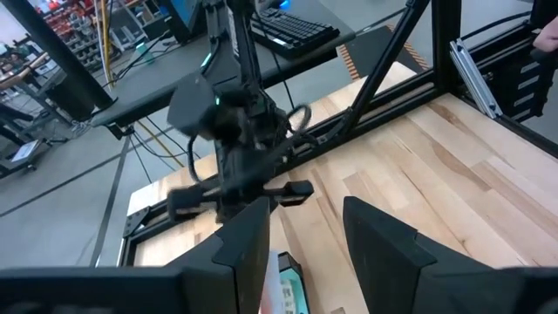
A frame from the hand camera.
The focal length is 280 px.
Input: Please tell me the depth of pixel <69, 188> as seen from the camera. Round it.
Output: 2.6 m
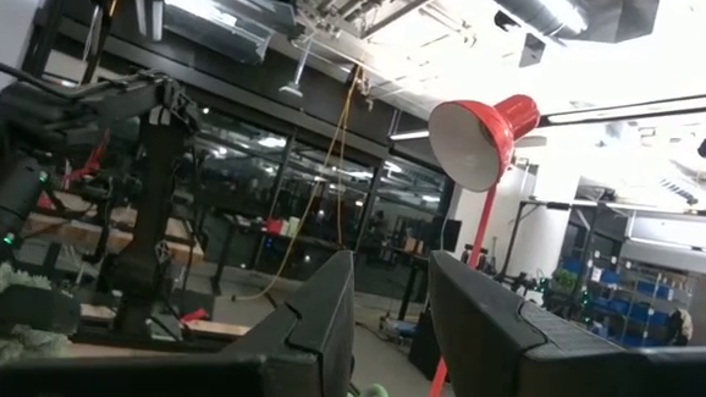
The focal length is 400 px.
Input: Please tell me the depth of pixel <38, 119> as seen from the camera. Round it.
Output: 0.4 m
